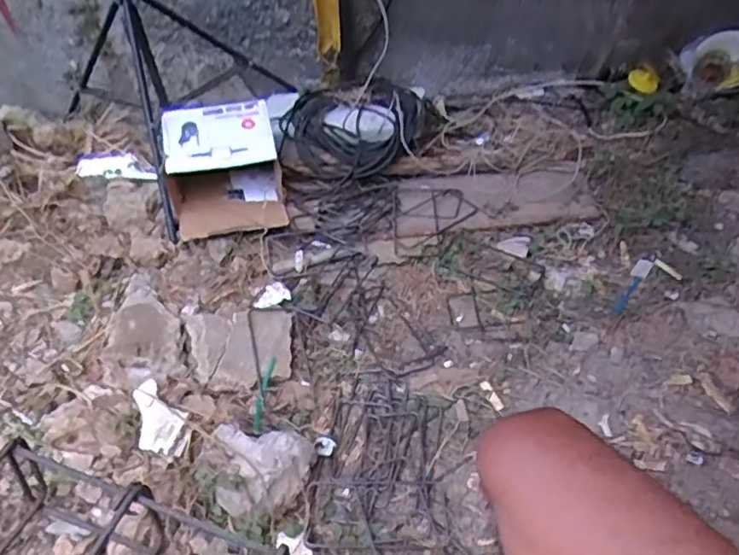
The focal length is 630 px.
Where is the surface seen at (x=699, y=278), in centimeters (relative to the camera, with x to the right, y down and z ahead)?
(61.0, 0.2, 116.5)

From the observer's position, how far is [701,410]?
990 millimetres

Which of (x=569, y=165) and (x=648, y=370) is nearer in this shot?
(x=648, y=370)

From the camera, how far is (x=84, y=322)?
1097 millimetres

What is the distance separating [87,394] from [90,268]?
0.915ft

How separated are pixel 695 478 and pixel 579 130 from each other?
885 millimetres

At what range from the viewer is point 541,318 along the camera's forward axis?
1112 mm

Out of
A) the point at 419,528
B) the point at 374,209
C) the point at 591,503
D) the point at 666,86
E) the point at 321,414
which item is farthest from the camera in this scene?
the point at 666,86

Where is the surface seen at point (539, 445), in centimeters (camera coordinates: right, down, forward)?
(13.8, 13.6, 51.2)

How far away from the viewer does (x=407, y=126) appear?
1.425m

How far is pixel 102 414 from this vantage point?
0.954 metres

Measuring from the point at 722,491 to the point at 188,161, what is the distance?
3.461ft

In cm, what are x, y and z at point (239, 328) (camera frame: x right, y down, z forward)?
(-21.8, 8.5, 105.7)

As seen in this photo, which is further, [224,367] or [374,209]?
[374,209]

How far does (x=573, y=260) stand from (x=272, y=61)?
2.748ft

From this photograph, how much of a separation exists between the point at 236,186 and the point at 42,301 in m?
0.422

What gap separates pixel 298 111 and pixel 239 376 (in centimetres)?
69.1

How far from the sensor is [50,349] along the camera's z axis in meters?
1.054

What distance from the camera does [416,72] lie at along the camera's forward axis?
153.4cm

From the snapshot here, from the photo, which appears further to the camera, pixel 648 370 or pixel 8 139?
pixel 8 139

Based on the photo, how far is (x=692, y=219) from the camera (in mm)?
1306

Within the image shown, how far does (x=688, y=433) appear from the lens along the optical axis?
95.6 centimetres

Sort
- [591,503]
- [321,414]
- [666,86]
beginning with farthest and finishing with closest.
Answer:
[666,86], [321,414], [591,503]
